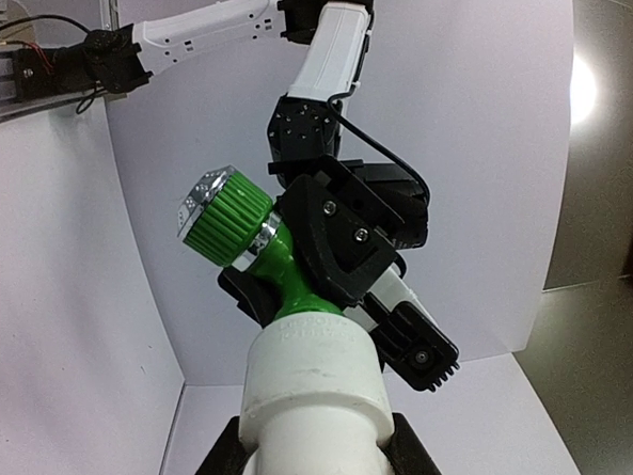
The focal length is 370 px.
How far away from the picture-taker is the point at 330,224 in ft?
0.593

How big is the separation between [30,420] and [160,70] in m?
0.475

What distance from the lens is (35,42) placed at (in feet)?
1.160

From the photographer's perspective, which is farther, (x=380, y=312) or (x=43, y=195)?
(x=43, y=195)

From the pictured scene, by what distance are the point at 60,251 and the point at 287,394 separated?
528mm

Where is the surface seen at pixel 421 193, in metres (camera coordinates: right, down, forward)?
(0.082, -0.034, 0.280)

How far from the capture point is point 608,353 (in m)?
0.911

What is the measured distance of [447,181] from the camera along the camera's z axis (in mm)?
712

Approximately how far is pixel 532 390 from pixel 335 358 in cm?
98.6

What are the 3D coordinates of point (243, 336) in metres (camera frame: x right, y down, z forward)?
(-0.174, 0.237, 0.847)

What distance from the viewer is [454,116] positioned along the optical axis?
2.149ft

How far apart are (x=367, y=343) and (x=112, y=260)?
643 mm

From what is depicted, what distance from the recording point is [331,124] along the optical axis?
300 mm

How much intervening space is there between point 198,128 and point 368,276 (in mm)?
583

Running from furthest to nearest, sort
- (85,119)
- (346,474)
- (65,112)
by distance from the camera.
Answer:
(85,119) → (65,112) → (346,474)

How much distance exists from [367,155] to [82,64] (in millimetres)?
509

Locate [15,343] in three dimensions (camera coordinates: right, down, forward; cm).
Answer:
(-36.1, 12.5, 32.6)

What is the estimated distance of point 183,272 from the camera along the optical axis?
76.3cm

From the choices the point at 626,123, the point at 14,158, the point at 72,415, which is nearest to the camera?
the point at 14,158

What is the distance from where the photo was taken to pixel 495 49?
596mm

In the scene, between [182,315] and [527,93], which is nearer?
[527,93]

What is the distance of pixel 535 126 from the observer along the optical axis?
26.13 inches
